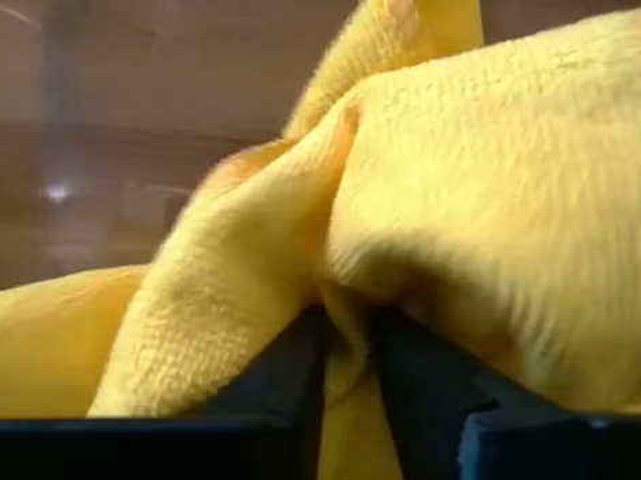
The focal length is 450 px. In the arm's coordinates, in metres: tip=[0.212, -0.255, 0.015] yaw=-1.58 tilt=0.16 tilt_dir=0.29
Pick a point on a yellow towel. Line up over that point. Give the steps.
Yellow towel: at (345, 297)
Going straight down, the gripper lands at: (356, 324)
Gap right in the picture ≈ -0.003 m
Gap up in the picture ≈ 0.011 m
Picture right, in the arm's axes = (cos(yaw), sin(yaw)) = (cos(-1.58), sin(-1.58)) = (-0.009, -1.000)
Picture up, in the arm's axes = (-sin(yaw), cos(yaw)) = (1.000, -0.009)
Move = gap right × picture right + gap up × picture up = -0.003 × (-0.009, -1.000) + 0.011 × (1.000, -0.009) = (0.011, 0.003) m
New position = tip + move = (0.212, -0.255) + (0.011, 0.003) = (0.223, -0.252) m
Length of the move = √(0.011² + 0.003²) = 0.011 m
Already lined up (within 0.02 m)? 0.011 < 0.02, so yes
